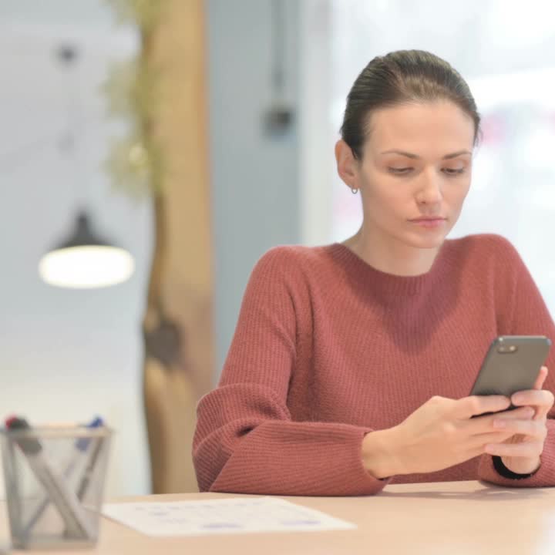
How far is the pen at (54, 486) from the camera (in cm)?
194.7
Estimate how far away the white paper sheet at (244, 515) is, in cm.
211.2
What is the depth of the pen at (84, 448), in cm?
195.7
